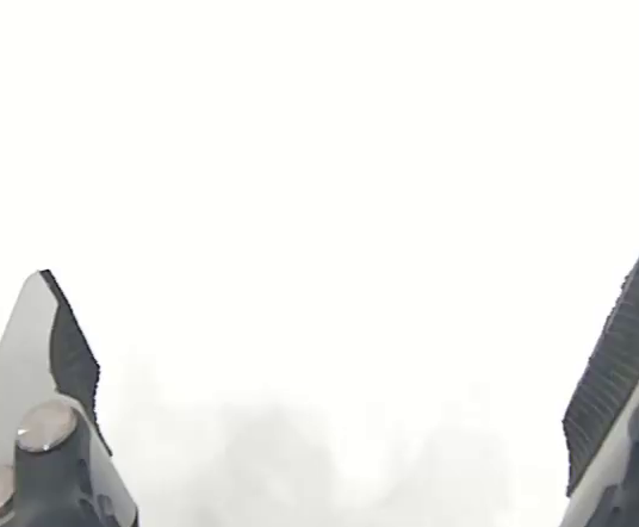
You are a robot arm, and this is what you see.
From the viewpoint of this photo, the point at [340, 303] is 212 mm away.
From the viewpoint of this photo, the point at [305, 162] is 240 mm away.
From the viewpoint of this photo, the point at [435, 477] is 185 mm away.
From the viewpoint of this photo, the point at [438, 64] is 273 mm away.
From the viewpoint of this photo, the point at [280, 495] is 182 mm away.
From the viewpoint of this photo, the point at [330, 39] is 276 mm away.
